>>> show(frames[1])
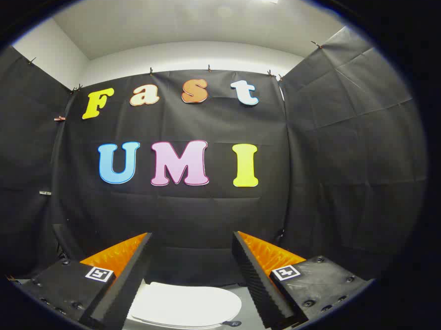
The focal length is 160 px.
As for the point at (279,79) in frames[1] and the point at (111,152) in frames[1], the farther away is the point at (279,79) in frames[1].
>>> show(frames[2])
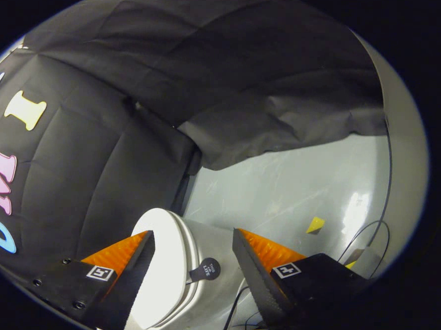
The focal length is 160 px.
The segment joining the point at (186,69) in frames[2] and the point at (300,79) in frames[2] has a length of 0.417 m.
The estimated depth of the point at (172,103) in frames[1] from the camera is 1.023 m.
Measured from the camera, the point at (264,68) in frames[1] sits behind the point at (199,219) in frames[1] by 0.389 m.
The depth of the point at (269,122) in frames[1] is 1.065 m.
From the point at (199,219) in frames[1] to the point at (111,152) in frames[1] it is 0.746 m.
